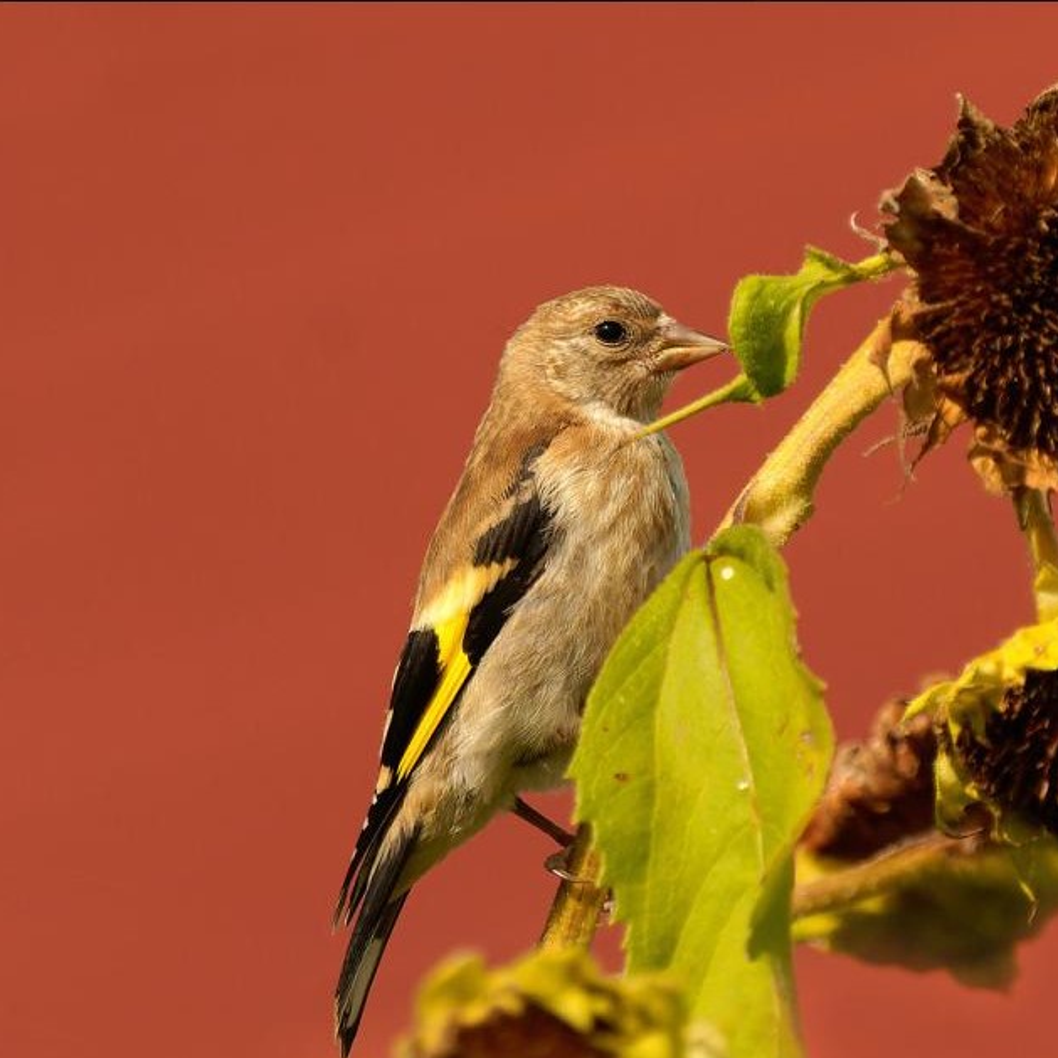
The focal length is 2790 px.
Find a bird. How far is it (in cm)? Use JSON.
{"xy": [518, 596], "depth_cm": 42.3}
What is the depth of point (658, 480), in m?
0.429
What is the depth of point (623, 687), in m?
0.266
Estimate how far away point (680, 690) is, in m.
0.267
